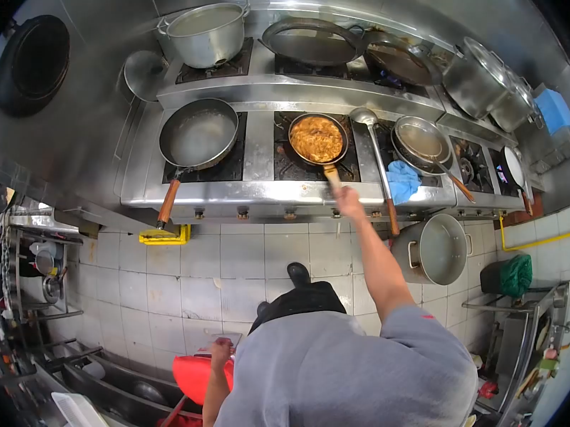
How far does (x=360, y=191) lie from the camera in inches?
27.99

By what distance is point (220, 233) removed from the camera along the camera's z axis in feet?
4.632

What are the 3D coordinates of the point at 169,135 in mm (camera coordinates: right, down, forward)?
(-396, -271, 643)

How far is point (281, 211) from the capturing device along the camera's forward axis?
823 millimetres

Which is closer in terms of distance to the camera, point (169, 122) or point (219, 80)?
point (169, 122)

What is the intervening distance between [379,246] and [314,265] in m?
0.978

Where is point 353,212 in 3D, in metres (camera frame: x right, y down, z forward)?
(0.183, -0.003, 0.565)

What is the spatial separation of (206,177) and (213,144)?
0.112 metres

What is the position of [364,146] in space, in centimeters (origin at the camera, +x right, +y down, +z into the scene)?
(30.1, -25.3, 76.3)

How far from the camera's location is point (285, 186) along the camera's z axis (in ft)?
5.111

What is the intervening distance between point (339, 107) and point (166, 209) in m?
0.733

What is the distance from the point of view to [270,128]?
76.1cm

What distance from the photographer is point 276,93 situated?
2.576 ft

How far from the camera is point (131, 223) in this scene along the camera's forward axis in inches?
46.70

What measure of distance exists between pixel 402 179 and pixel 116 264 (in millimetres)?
1838

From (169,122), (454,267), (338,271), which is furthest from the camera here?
(338,271)

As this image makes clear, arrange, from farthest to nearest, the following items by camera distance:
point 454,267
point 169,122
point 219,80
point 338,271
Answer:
point 338,271 → point 454,267 → point 219,80 → point 169,122

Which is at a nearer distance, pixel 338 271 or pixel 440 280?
pixel 440 280

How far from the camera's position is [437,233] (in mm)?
960

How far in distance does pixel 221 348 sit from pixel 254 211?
1.704 ft

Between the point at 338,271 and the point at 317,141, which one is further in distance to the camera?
the point at 338,271

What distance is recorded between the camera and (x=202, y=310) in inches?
49.36

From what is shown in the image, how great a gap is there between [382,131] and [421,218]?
0.494 m
